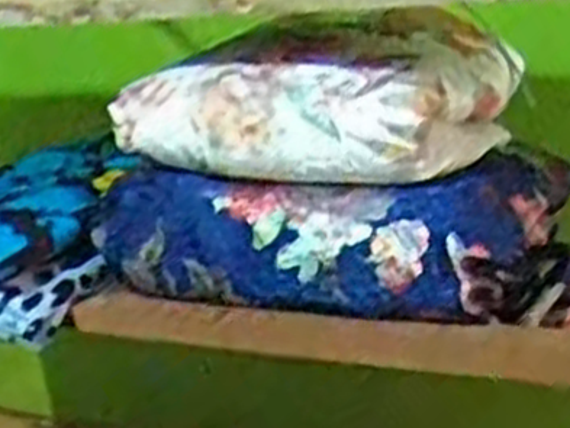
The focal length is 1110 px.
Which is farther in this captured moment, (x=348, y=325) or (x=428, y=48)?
(x=428, y=48)

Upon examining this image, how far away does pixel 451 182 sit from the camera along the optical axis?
2.326 feet

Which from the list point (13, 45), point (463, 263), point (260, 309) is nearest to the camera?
point (463, 263)

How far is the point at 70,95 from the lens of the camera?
1.590m

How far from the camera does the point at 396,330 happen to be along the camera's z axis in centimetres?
69.3

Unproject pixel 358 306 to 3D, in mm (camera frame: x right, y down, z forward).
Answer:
(47, 59, 706)

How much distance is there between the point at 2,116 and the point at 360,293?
107.5 cm

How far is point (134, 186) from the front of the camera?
31.33 inches

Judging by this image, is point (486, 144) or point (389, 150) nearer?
point (389, 150)

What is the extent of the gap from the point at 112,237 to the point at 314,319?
0.538 ft

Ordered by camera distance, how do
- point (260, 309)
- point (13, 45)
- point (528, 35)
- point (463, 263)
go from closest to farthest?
point (463, 263) < point (260, 309) < point (528, 35) < point (13, 45)

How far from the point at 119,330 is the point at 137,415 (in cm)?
25.7

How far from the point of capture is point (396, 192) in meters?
0.707

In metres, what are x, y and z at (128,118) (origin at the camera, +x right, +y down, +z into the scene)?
(-0.105, -0.065, 0.777)

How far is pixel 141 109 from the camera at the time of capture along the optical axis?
2.528 ft

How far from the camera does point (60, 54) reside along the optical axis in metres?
1.554

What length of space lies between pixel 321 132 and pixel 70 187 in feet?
0.896

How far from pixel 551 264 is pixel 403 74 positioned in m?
0.190

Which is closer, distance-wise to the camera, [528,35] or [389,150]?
[389,150]

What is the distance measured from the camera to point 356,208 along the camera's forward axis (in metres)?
0.711

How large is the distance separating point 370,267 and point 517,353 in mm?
109

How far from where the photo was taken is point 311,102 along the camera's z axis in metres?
0.712

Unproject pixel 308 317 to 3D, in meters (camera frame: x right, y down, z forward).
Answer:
(0.015, 0.067, 0.726)
